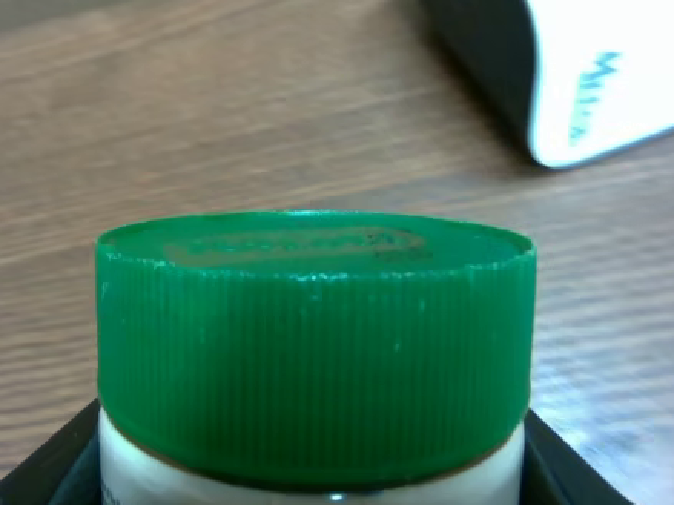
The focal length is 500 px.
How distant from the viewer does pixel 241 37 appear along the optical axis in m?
0.24

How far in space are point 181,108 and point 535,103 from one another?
146 mm

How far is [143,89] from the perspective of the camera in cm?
22.9

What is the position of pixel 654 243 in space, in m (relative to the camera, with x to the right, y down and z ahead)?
(0.095, -0.003, 0.159)

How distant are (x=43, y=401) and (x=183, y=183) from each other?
0.306 ft

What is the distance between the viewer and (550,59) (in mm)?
137

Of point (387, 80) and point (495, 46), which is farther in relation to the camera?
point (387, 80)

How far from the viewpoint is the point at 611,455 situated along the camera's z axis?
13.0 centimetres

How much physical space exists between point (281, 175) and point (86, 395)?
103 millimetres

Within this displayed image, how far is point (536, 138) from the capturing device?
158 millimetres

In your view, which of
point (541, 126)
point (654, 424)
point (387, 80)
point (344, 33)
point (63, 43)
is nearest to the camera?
point (654, 424)

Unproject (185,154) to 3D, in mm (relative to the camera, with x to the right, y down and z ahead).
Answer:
(-64, -41, 203)

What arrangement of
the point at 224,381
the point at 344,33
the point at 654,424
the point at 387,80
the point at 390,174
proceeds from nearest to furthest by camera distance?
1. the point at 224,381
2. the point at 654,424
3. the point at 390,174
4. the point at 387,80
5. the point at 344,33

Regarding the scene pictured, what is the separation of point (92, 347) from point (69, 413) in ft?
0.07

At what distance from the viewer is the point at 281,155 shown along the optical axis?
0.642 ft

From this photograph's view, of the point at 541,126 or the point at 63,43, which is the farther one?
the point at 63,43

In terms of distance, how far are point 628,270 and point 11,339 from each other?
0.664 feet

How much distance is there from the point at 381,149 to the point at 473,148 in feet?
0.11

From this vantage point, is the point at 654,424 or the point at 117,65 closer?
the point at 654,424

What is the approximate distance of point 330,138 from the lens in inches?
7.78

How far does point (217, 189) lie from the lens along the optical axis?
19.0cm

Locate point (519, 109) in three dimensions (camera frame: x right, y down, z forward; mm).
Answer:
(55, -44, 159)

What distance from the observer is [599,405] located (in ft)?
0.45
